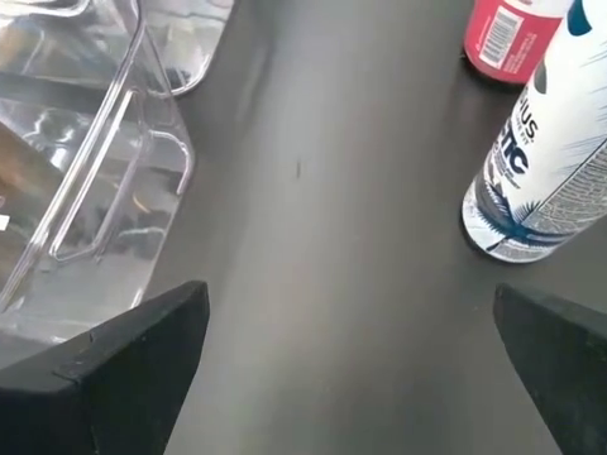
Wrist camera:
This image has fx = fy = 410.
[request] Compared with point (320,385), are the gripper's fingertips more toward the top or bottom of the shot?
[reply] Top
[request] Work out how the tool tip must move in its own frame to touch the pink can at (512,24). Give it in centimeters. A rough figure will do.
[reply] right 10; up 9; forward 15
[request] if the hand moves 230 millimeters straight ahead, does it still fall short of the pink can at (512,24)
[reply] No
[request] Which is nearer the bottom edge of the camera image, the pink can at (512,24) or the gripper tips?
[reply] The gripper tips
